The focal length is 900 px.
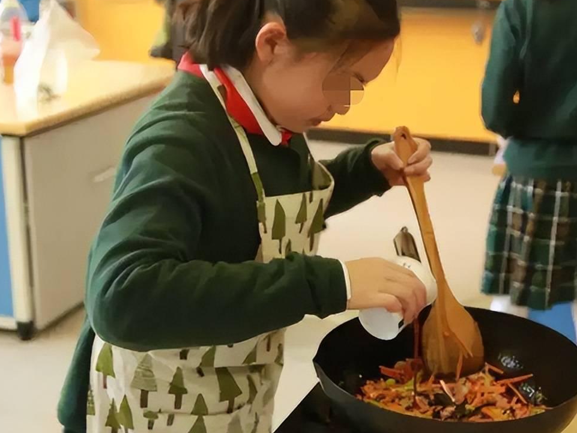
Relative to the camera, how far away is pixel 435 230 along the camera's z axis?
3356mm

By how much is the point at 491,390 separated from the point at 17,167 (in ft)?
5.62

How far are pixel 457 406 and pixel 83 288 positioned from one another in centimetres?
192

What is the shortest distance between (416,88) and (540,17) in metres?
2.62

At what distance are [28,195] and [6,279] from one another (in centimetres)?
25

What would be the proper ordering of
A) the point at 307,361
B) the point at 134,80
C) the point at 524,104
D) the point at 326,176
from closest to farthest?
the point at 326,176
the point at 524,104
the point at 307,361
the point at 134,80

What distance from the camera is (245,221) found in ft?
3.07

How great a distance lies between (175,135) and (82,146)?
1.77 meters

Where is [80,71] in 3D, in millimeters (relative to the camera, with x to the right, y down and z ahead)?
(-668, -466, 2900)

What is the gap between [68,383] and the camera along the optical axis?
3.56 ft

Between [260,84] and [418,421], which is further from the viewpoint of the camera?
[260,84]

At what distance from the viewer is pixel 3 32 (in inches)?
108

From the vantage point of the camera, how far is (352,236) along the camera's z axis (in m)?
3.26

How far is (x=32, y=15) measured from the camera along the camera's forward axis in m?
4.64

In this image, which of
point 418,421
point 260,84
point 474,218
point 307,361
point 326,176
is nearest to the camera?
point 418,421

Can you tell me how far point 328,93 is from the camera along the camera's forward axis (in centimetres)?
87

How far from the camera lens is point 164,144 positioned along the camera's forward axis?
85cm

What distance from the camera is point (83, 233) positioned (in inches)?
103

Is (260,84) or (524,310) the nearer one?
(260,84)

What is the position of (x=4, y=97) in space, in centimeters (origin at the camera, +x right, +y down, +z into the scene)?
(-80, -34, 256)

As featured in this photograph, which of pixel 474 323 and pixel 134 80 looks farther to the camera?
pixel 134 80

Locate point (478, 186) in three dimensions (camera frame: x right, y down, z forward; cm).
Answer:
(82, -13, 384)

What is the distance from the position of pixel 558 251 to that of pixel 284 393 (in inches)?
29.9
